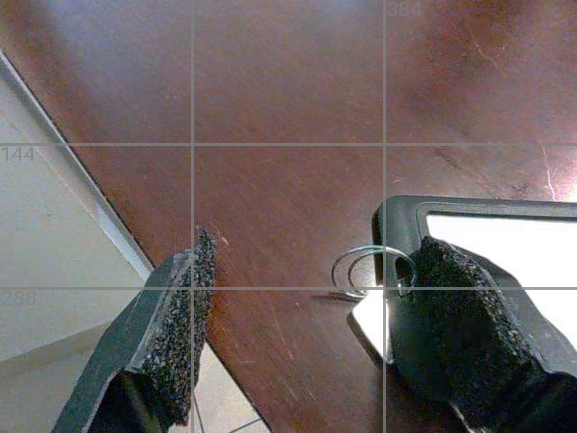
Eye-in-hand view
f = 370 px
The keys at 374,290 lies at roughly 4.5 inches from the camera.
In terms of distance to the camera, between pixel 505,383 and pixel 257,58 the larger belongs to pixel 257,58.
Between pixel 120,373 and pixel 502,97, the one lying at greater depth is pixel 502,97.
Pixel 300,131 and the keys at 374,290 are 2.8 inches apart.
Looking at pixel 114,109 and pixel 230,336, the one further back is pixel 114,109.
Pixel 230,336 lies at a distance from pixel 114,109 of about 4.2 inches.
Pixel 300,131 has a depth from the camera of 5.8 inches.
